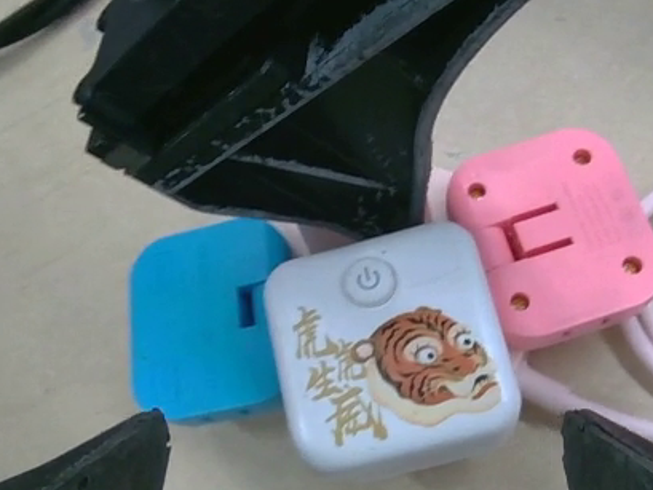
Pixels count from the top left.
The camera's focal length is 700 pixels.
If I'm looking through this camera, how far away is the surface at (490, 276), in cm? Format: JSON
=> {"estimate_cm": 21.1}
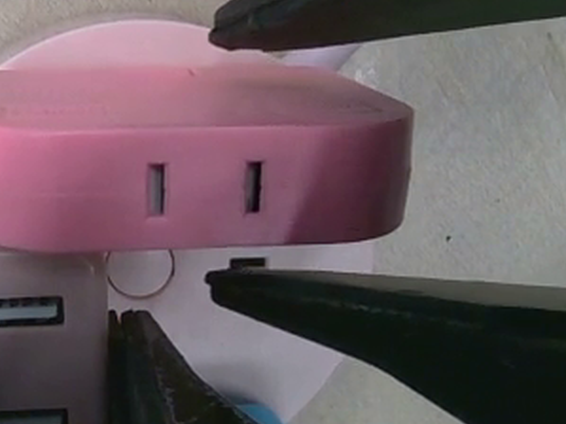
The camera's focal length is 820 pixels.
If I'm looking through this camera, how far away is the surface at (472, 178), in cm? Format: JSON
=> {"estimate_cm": 21.7}
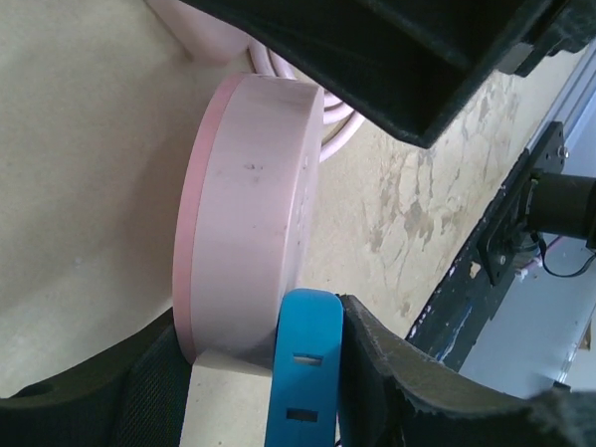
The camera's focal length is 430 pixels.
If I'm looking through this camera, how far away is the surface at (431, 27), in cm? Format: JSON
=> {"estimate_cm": 7.9}
